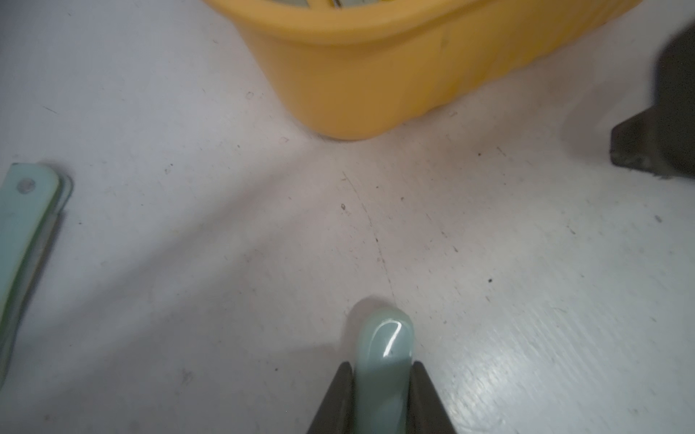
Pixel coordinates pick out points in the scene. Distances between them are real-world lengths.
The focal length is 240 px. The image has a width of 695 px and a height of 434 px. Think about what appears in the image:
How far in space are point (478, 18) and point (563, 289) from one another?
10.6 centimetres

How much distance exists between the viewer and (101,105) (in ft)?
0.419

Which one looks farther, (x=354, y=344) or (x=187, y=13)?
(x=187, y=13)

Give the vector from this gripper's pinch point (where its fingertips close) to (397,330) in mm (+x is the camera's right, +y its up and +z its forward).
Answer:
(11, 14, 4)

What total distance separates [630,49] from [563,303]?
14.0cm

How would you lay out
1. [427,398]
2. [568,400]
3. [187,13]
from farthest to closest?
[187,13] → [568,400] → [427,398]

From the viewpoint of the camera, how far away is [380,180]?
0.119 metres

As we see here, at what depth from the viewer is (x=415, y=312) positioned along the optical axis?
0.106 m

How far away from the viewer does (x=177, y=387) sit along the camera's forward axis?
0.328ft

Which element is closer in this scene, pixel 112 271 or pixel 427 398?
pixel 427 398

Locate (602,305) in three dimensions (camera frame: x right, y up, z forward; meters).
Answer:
(0.102, -0.029, 0.107)

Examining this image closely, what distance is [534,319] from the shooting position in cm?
10.6

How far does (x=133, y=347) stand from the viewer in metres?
0.103

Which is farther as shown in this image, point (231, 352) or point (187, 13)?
point (187, 13)

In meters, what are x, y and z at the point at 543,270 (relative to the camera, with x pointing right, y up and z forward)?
(0.079, -0.015, 0.110)

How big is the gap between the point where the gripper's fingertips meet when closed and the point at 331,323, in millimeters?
24

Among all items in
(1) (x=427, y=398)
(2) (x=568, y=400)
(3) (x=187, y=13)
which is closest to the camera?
(1) (x=427, y=398)

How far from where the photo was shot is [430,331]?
4.13 inches

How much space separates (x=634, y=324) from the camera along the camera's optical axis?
0.105 metres

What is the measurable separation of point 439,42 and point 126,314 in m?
0.160

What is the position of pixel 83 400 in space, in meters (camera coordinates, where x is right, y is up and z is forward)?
(-0.117, -0.063, 0.099)

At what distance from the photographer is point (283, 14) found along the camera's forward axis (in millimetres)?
60

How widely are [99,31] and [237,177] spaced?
0.120 metres

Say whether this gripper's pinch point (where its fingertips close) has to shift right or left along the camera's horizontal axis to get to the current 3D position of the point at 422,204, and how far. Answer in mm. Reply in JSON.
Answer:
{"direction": "right", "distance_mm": 26}

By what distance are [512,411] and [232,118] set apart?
7.10 inches

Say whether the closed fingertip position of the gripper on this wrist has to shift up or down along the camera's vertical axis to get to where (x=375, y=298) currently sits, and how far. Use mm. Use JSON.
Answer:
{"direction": "up", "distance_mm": 23}
